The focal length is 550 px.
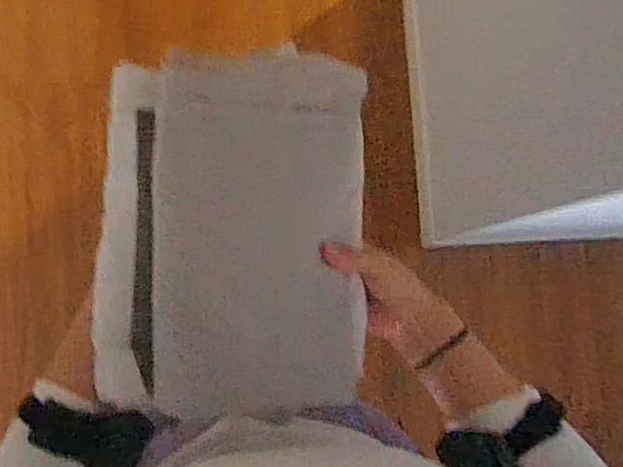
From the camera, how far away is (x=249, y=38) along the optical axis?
1.442 m

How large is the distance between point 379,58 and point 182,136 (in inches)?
51.39

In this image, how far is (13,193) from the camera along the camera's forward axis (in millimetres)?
1344

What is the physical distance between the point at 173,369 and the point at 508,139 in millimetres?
949

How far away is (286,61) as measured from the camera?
1.307 ft

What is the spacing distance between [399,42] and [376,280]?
4.138 feet

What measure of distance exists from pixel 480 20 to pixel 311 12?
0.497 m

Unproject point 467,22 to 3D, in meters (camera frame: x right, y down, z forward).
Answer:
(0.325, -0.448, 1.216)

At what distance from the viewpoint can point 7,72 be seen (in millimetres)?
1421

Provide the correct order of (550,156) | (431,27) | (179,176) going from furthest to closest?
(431,27), (550,156), (179,176)

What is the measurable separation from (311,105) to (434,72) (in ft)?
3.410

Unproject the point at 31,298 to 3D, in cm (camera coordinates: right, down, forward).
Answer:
(-71.1, 16.5, 131.4)

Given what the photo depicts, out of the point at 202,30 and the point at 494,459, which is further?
the point at 202,30

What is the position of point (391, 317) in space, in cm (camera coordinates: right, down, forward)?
(6.7, 7.3, 49.0)

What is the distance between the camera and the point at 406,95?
1.608 metres

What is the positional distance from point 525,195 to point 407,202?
0.692 metres

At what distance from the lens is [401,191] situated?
177.7cm

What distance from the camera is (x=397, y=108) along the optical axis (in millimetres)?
1633

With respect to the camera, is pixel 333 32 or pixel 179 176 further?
pixel 333 32

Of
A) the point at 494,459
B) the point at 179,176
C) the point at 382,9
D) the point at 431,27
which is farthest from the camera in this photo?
the point at 382,9

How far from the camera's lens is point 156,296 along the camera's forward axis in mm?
389

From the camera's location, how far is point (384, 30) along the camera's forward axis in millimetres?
1569

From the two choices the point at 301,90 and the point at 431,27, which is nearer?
the point at 301,90
